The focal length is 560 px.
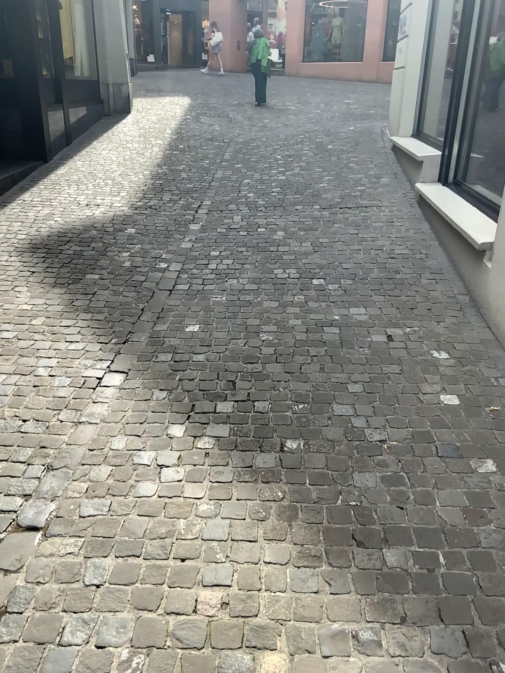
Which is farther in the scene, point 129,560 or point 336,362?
point 336,362

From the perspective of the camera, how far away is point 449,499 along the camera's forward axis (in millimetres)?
2121

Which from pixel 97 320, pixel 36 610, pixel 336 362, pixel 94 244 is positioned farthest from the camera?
pixel 94 244

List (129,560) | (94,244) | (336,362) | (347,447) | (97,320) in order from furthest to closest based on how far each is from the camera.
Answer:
(94,244)
(97,320)
(336,362)
(347,447)
(129,560)

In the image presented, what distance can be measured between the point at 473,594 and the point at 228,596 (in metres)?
0.76

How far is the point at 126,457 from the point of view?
2.39 metres

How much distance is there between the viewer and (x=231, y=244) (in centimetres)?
493

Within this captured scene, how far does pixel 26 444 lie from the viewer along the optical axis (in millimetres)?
2475

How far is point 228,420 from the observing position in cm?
266

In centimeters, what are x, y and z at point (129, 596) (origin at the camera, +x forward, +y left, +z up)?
(175, 38, -84)

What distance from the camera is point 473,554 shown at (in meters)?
1.88

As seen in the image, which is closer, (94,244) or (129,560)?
(129,560)

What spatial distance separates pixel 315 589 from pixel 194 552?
424mm

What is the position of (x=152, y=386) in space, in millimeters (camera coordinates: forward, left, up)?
(2943, 520, -302)

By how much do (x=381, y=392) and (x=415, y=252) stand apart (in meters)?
2.17

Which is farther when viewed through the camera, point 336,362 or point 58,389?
point 336,362

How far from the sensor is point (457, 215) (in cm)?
431

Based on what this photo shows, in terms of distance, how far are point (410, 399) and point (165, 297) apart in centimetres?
195

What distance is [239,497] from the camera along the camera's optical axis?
2154 mm

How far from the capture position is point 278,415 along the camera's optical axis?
8.84 feet

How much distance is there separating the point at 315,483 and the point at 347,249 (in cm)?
289

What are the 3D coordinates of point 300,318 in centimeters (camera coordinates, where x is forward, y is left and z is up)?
(367, -32, 7)

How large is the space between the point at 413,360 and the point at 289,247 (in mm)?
1990
